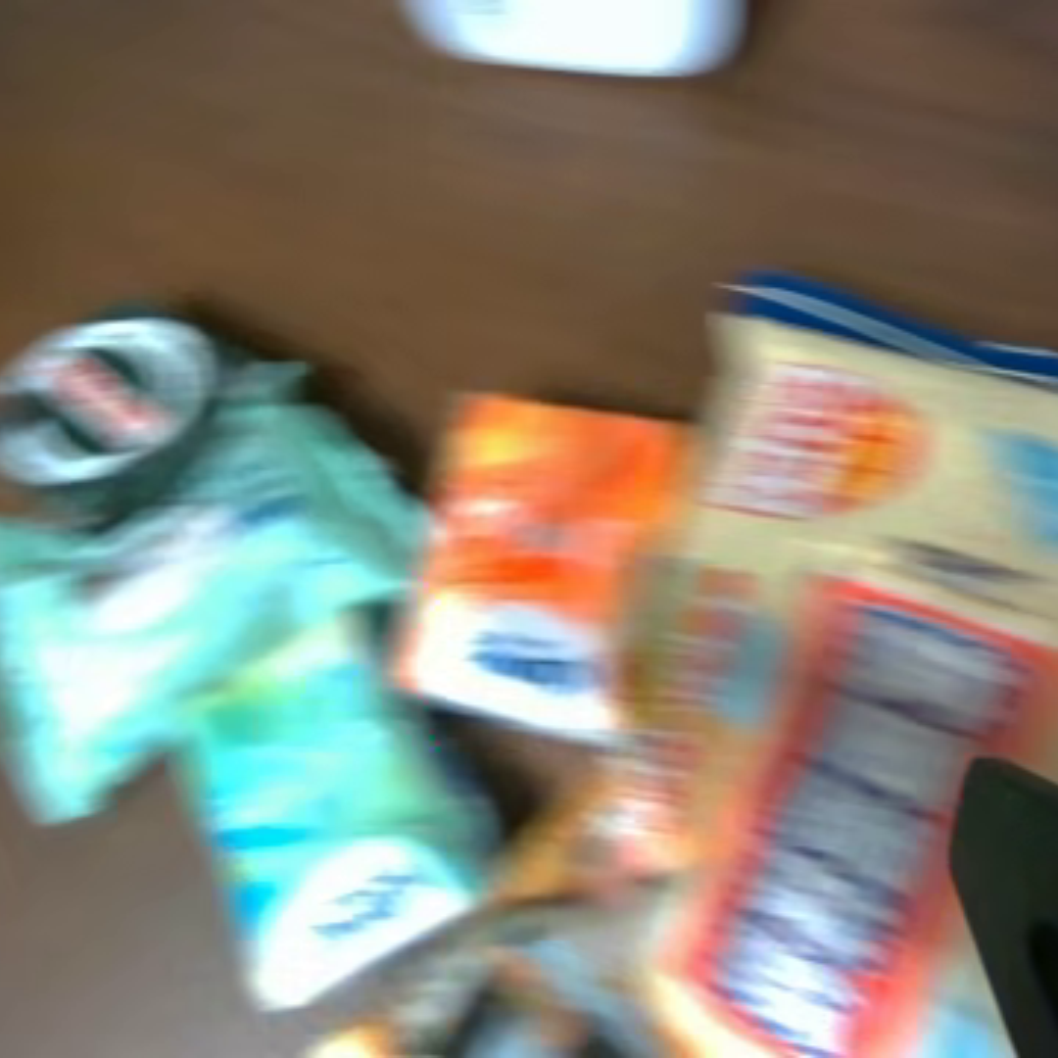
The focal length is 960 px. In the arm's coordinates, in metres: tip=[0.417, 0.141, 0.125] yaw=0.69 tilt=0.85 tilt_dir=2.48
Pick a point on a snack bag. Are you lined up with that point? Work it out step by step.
Snack bag: pixel (553, 483)
Spot straight below the gripper: (565, 897)
Error right in the picture ≈ 0.002 m
Error up in the picture ≈ 0.087 m
Picture right, in the arm's axes = (cos(yaw), sin(yaw)) = (cos(0.69), sin(0.69)) = (0.771, 0.637)
Picture up, in the arm's axes = (-sin(yaw), cos(yaw)) = (-0.637, 0.771)
Move = error right × picture right + error up × picture up = 0.002 × (0.771, 0.637) + 0.087 × (-0.637, 0.771) = (-0.054, 0.068) m
New position = tip + move = (0.417, 0.141) + (-0.054, 0.068) = (0.363, 0.209) m
Length of the move = √((-0.054)² + 0.068²) = 0.087 m
Lined up (within 0.02 m)? 0.087 ≥ 0.02, so no
